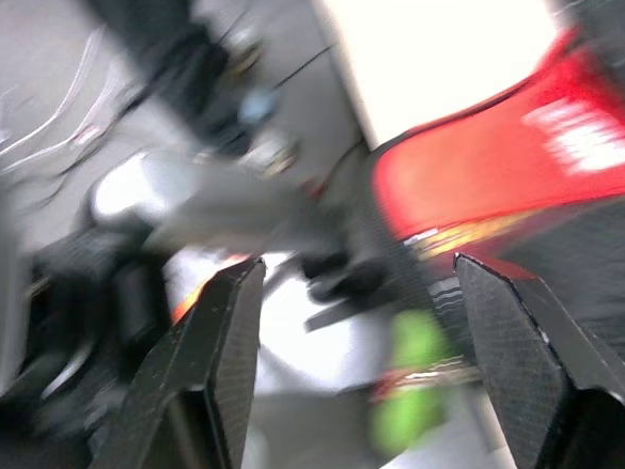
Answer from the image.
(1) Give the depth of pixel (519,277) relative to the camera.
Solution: Approx. 8.1 centimetres.
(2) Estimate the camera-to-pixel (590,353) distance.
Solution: Approx. 6.4 centimetres.
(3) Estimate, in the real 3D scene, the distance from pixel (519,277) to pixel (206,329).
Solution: Approx. 6.0 centimetres.
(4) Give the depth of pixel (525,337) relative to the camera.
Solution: Approx. 7.1 centimetres.
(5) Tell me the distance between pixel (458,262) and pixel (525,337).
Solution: Approx. 3.7 centimetres.
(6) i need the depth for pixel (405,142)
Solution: Approx. 20.0 centimetres.
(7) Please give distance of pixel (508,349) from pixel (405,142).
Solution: Approx. 13.9 centimetres.
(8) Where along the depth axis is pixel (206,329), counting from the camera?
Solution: Approx. 7.1 centimetres.
